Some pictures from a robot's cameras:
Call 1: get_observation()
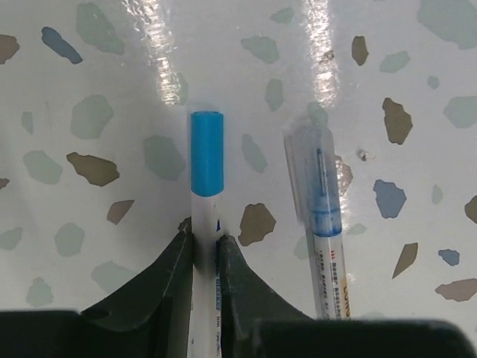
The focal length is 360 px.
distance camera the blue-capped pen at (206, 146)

13.2 centimeters

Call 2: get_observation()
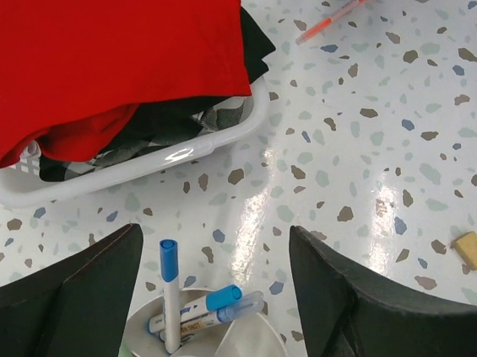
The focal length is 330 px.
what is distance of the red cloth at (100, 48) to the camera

25.0 centimeters

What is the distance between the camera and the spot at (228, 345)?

25.0 centimeters

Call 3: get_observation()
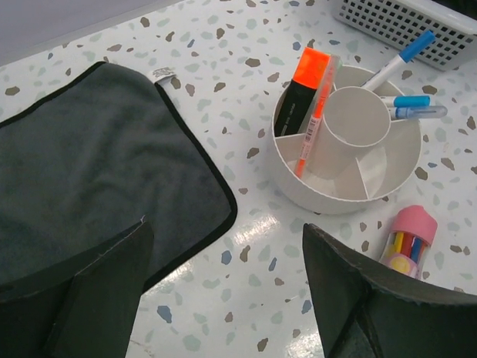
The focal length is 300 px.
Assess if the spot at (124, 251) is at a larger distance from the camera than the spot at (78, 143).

no

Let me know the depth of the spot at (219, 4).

45.9 centimeters

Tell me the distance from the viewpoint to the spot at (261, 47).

43.5 centimeters

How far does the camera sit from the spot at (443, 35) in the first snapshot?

13.5 centimeters

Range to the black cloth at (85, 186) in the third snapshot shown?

36.6 centimeters

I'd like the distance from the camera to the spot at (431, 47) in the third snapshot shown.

38.9 centimeters

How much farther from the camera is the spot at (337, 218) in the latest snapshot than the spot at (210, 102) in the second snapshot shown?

9.5 centimeters

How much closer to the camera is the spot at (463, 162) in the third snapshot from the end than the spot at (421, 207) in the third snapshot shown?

17.9 centimeters

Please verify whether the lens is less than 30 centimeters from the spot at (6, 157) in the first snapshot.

yes

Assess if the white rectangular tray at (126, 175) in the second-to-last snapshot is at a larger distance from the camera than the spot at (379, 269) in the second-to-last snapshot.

no

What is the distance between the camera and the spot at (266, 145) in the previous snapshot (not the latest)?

39.0 centimeters

